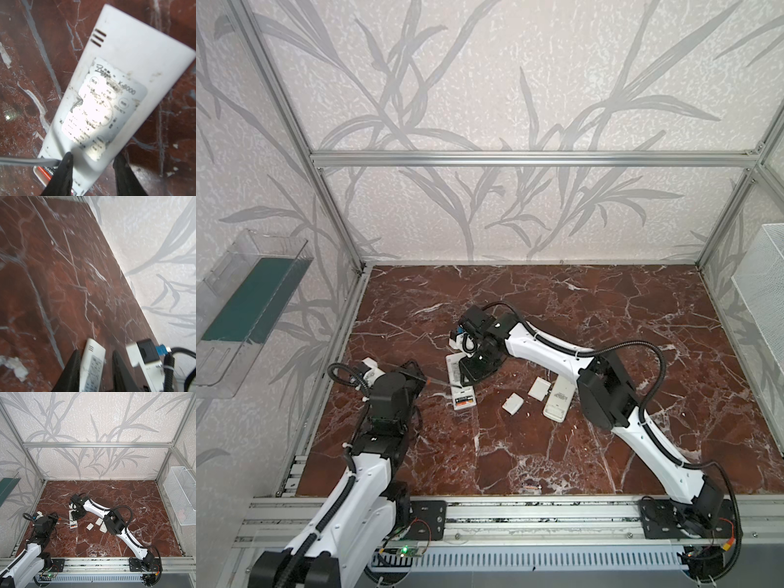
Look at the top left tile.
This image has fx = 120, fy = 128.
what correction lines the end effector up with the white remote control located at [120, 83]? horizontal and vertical Move 1.7 centimetres to the right and 5.8 centimetres up to align with the white remote control located at [120, 83].
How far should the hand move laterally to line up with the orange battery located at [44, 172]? Should be 4.3 centimetres to the left.
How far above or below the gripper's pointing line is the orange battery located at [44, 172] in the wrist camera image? Just 3.0 centimetres down.
